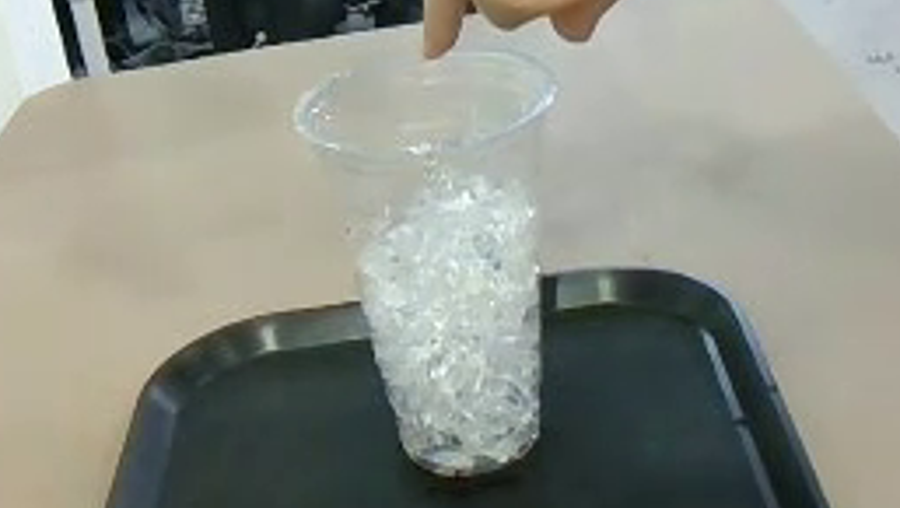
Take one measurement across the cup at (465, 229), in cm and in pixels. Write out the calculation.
Physical span: about 14.7 cm
Endpoints: (410, 61), (534, 437)
Span in pixels = sqrt((534 - 410)^2 + (437 - 61)^2) = 396 px
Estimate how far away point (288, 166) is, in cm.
76.7
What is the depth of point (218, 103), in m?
0.888
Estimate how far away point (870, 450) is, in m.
0.447
